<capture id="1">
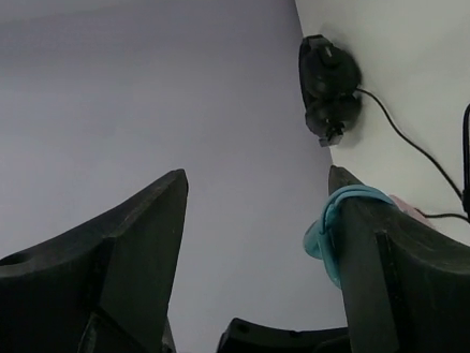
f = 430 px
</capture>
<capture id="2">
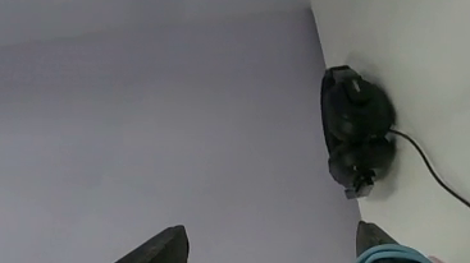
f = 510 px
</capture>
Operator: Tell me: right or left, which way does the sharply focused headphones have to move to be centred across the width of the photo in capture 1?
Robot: Left
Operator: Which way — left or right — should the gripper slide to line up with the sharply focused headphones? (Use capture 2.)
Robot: Right
